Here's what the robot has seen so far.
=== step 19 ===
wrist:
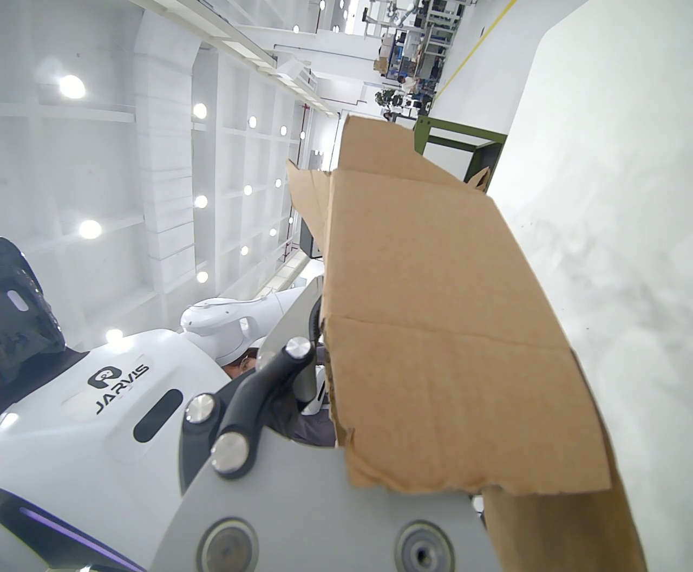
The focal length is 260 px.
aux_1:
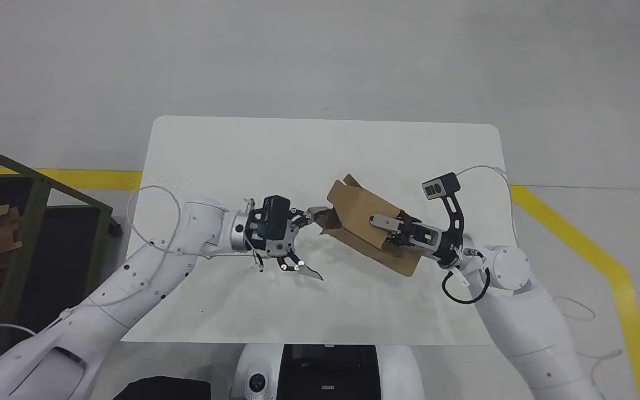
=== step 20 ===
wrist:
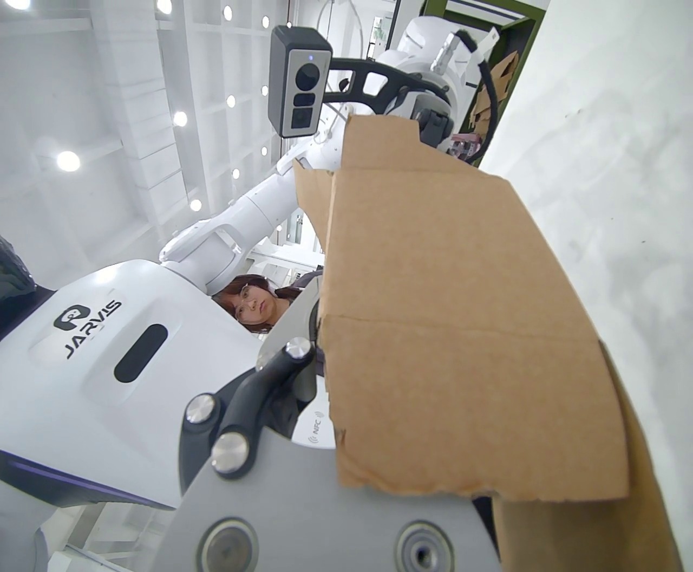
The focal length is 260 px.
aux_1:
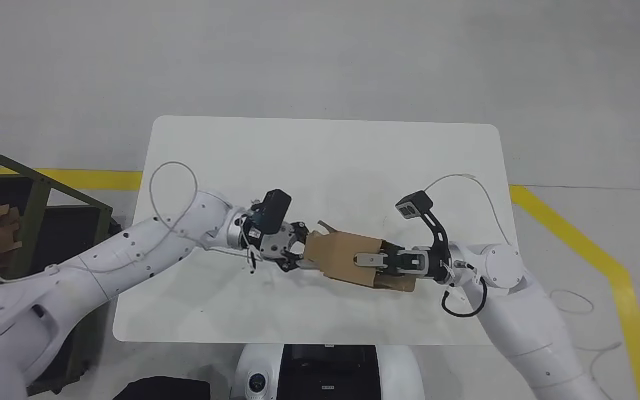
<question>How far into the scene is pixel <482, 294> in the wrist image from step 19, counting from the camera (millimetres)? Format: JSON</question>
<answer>{"estimate_mm": 75}</answer>
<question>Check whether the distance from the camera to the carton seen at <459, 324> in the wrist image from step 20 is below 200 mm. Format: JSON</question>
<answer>{"estimate": true}</answer>
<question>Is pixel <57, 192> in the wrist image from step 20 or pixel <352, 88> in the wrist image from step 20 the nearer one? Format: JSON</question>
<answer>{"estimate": "pixel <352, 88> in the wrist image from step 20"}</answer>
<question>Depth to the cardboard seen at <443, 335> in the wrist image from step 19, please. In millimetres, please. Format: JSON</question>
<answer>{"estimate_mm": 69}</answer>
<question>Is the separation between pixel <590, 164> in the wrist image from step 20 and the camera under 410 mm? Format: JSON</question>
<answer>{"estimate": true}</answer>
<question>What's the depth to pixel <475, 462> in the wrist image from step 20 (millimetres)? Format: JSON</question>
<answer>{"estimate_mm": 53}</answer>
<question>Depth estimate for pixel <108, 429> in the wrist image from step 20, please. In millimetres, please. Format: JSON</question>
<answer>{"estimate_mm": 235}</answer>
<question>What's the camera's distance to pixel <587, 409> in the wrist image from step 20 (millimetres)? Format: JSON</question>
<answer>{"estimate_mm": 59}</answer>
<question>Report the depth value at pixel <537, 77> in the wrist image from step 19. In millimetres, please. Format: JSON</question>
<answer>{"estimate_mm": 428}</answer>
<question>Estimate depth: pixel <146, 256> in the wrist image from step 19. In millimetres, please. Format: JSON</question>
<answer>{"estimate_mm": 4052}</answer>
